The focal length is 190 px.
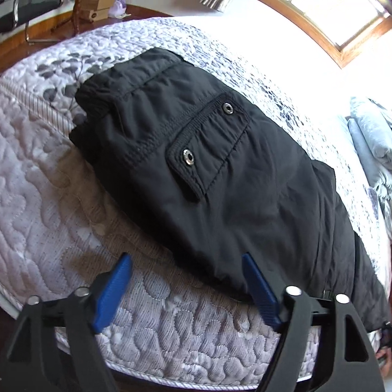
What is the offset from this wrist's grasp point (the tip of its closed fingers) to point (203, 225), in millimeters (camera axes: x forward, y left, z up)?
(2, -12, 20)

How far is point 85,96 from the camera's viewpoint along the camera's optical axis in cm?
10.0

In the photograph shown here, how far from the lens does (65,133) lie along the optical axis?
139 millimetres

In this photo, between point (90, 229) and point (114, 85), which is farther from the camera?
point (90, 229)

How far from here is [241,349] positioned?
0.140 metres

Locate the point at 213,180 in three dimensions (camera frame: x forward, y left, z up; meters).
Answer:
(0.145, -0.014, 0.012)

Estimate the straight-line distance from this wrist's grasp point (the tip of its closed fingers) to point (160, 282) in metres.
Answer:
0.039

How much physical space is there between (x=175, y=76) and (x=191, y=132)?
64 millimetres

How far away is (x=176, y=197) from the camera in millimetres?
118

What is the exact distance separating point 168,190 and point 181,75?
11.8cm

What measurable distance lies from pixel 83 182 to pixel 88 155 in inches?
0.93

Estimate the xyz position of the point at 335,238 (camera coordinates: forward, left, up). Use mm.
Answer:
(237, -231, -66)

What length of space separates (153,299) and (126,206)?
0.079 metres

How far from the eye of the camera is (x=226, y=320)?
149 millimetres

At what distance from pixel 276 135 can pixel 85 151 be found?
0.686 feet

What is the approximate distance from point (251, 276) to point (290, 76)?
3.435 ft

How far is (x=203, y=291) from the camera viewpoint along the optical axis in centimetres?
15.3

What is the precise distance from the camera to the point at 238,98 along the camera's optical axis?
0.604 feet

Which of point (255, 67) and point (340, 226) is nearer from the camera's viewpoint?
point (340, 226)

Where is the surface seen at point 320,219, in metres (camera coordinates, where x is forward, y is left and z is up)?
(0.196, -0.159, -0.027)

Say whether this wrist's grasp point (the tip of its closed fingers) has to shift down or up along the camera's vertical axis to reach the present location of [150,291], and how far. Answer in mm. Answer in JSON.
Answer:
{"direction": "down", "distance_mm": 36}

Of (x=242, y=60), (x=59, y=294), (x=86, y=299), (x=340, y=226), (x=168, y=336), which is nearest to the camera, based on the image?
(x=86, y=299)

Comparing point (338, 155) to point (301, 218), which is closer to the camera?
point (301, 218)

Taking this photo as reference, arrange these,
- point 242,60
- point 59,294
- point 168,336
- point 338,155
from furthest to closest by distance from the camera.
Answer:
point 338,155 > point 242,60 > point 168,336 > point 59,294

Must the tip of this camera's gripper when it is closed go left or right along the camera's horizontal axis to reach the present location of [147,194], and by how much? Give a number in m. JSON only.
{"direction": "left", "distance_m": 0.022}

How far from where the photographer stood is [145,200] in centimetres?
10.8

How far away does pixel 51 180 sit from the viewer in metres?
0.121
